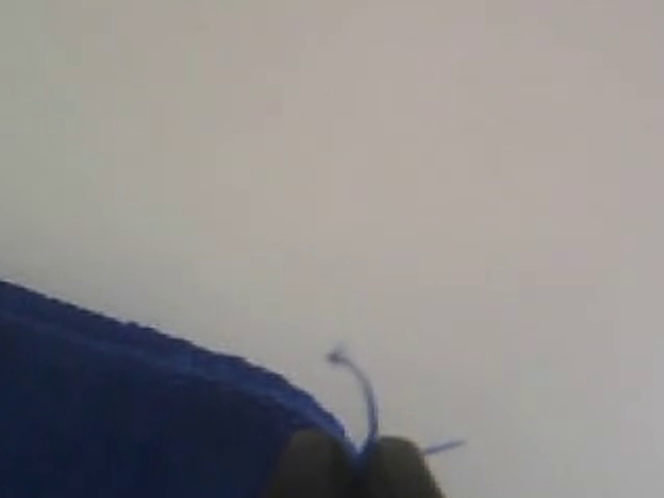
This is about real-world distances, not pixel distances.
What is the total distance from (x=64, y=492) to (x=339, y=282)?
6.9 centimetres

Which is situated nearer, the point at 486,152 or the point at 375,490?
the point at 375,490

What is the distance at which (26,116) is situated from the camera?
234mm

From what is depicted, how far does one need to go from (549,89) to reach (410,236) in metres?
0.056

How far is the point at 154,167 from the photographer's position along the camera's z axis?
230mm

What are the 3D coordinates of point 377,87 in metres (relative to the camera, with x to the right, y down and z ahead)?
(0.011, -0.039, 0.246)

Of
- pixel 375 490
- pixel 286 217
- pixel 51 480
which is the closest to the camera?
pixel 375 490

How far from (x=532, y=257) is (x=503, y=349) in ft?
0.078

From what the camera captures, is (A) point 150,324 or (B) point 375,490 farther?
(A) point 150,324

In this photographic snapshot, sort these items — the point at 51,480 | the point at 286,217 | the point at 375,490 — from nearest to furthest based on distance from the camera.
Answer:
the point at 375,490 < the point at 51,480 < the point at 286,217

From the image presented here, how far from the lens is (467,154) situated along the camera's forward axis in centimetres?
23.9

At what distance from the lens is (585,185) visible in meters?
0.237

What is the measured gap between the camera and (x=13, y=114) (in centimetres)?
23.4

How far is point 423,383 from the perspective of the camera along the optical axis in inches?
8.25

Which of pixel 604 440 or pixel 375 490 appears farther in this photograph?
pixel 604 440

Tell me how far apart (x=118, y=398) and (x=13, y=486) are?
24 millimetres

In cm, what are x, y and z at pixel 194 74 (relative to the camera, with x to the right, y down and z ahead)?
(-3.2, -4.1, 24.4)

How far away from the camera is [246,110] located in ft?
0.787

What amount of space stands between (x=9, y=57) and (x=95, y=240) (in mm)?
54

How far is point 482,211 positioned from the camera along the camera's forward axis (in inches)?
9.11

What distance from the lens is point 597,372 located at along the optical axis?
0.702 ft

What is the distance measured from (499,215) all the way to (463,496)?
0.065 meters

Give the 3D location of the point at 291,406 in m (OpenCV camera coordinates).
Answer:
(-0.008, 0.031, 0.202)
